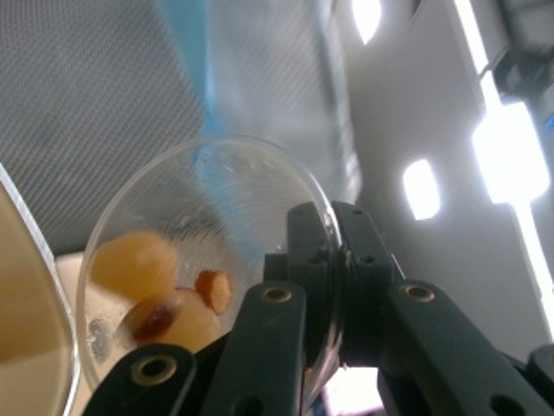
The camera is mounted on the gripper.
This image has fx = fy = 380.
Looking at this photo, what's the depth of the spot at (496,149) in cm? Round it. Leave out the unit.
=> 214
I'd like to know the distance between the spot at (37,125) and the spot at (496,89). Measure in cm. Round it. Leave out the unit.
=> 243
Checking: how far is the spot at (478,153) from the spot at (374,59) in cm? Round it. Leave out the unit.
=> 93
How far is the spot at (386,33) to the spot at (496,149) in cm? Round it. Leave out the unit.
=> 102
Range to the spot at (496,89) in cm? Round it. Leave out the unit.
=> 210
Which is farther away in this picture, the spot at (532,25) or the spot at (374,59)?
=> spot at (374,59)
Along the viewing direction, how far away is the spot at (386,33) in cm? Round it. Leave out the unit.
=> 243
